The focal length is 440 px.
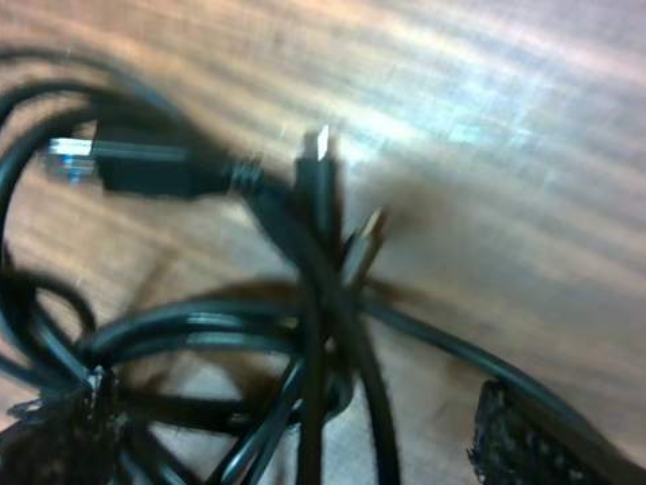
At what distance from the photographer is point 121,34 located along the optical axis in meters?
0.129

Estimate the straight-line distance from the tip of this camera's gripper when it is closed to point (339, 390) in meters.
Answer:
0.024

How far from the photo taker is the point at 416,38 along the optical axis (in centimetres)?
11.6

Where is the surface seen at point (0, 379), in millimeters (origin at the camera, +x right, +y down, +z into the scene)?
(-113, 48, 147)

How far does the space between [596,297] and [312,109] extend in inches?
3.49

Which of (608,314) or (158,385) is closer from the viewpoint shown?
(608,314)

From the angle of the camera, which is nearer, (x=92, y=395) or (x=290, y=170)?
(x=92, y=395)

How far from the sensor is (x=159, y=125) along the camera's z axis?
117mm

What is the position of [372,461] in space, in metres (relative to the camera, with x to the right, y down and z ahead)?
(0.014, 0.063, 0.126)

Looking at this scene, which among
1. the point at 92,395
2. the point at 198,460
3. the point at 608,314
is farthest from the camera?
the point at 198,460

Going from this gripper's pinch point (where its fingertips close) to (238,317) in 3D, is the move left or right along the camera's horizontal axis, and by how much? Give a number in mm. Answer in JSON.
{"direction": "left", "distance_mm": 18}

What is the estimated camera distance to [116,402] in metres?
0.087

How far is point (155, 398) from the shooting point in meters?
0.122

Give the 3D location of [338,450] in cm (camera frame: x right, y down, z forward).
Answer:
(0.4, 6.1, 12.8)

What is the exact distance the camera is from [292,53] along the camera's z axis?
0.121 metres

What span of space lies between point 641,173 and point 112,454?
13.6 centimetres

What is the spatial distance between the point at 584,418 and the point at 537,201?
0.058 meters

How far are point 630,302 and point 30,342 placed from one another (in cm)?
14.7

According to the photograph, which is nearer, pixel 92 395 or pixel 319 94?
pixel 92 395

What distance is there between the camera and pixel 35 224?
0.139 metres

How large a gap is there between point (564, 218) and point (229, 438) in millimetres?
114

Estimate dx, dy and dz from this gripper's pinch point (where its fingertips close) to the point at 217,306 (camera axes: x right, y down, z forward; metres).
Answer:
(-0.024, -0.017, 0.023)

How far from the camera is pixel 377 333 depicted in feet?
0.405

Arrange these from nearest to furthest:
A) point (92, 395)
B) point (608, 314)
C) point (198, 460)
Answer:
1. point (92, 395)
2. point (608, 314)
3. point (198, 460)

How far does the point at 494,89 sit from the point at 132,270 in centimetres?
11.6

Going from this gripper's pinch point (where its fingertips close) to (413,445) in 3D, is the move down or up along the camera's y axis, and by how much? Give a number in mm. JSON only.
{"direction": "down", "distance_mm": 23}

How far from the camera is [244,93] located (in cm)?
12.4
